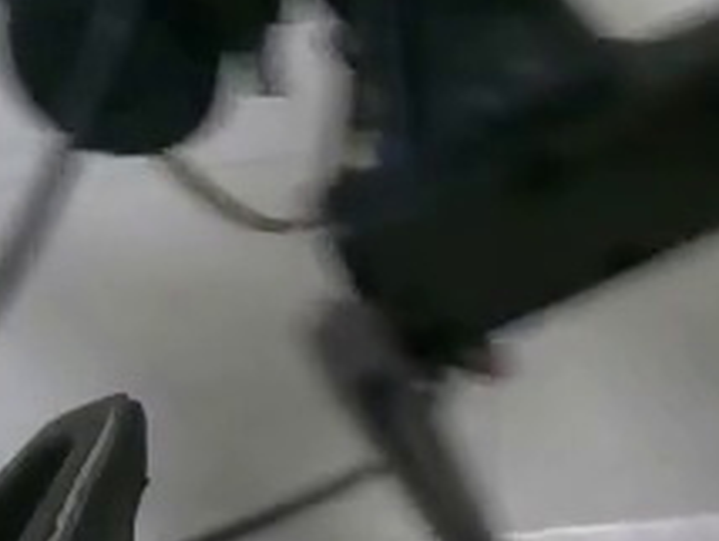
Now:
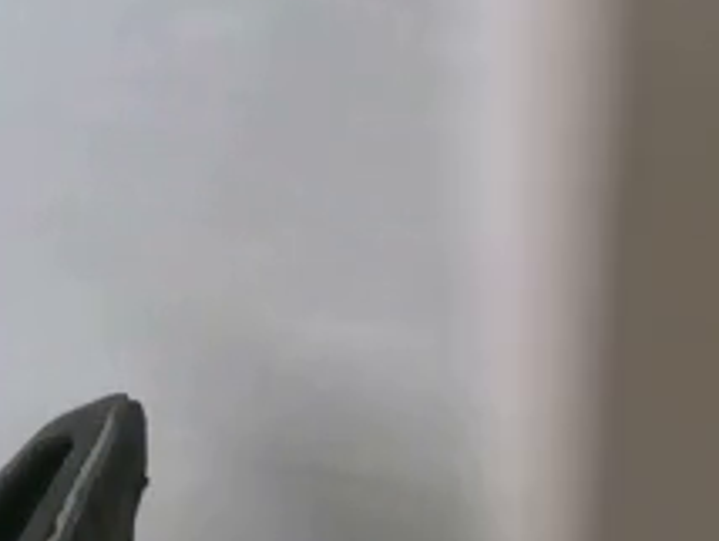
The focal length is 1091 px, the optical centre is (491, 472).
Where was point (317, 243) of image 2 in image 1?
out of view
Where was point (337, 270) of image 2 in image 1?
out of view
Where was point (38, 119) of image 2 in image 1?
out of view
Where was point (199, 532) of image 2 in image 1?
out of view
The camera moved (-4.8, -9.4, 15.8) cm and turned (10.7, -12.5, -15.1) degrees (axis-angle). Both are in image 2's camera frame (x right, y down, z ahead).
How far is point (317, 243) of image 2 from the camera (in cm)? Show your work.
Match in image 1: out of view, so can't triangulate
Depth by eye ≈ 47.6 cm
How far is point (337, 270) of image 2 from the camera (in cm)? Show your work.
Match in image 1: out of view, so can't triangulate
Depth by eye ≈ 48.2 cm
